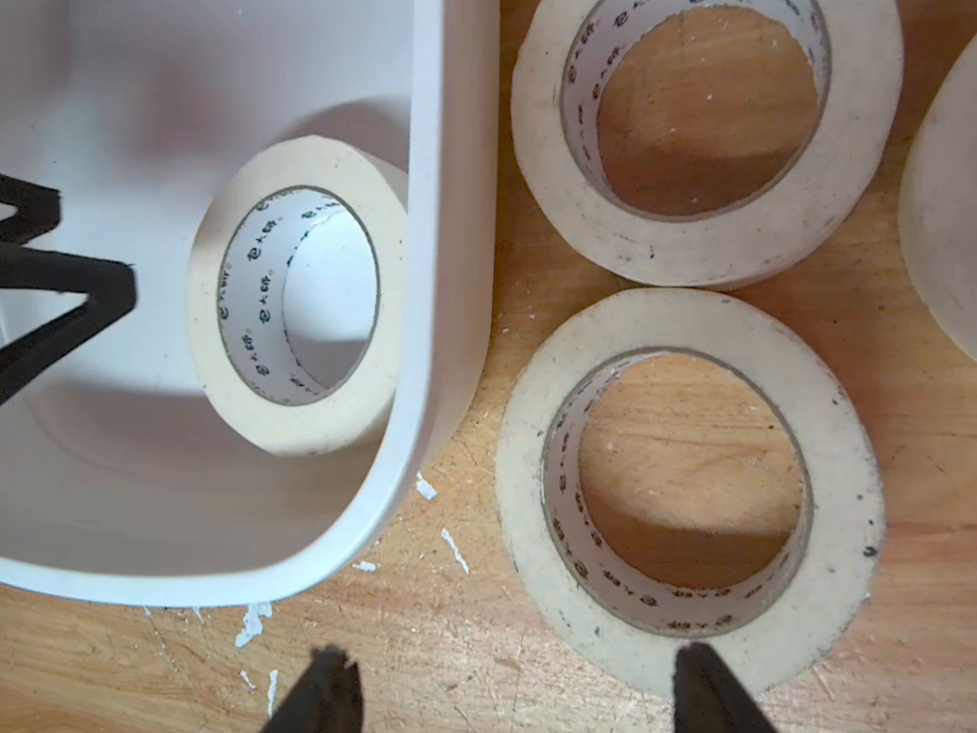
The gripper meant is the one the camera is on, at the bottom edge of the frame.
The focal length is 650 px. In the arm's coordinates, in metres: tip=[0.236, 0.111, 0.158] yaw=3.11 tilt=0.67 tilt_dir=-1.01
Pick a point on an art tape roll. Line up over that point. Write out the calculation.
Art tape roll: at (773, 622)
Spot straight below the gripper: (683, 498)
Error right in the image ~ 0.031 m
Error up in the image ~ -0.023 m
Image right, in the arm's axes = (cos(yaw), sin(yaw)) = (cos(3.11), sin(3.11)) = (-1.000, 0.032)
Image up, in the arm's axes = (-sin(yaw), cos(yaw)) = (-0.032, -1.000)
Move = error right * image right + error up * image up = 0.031 * (-1.000, 0.032) + (-0.023) * (-0.032, -1.000) = (-0.030, 0.024) m
Goal = tip + move = (0.236, 0.111) + (-0.030, 0.024) = (0.206, 0.135) m
Distance to move = sqrt((-0.030)**2 + 0.024**2) = 0.038 m
Already lined up (within 0.02 m)? 0.038 >= 0.02, so no
